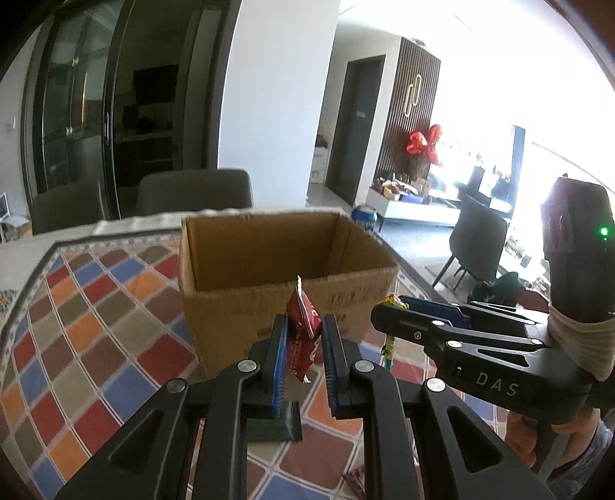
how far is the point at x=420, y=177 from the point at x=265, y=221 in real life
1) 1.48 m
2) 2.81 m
2
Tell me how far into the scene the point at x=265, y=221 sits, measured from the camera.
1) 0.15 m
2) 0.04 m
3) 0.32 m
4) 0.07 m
3
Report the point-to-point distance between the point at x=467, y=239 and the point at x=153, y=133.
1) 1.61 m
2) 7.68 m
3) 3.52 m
3
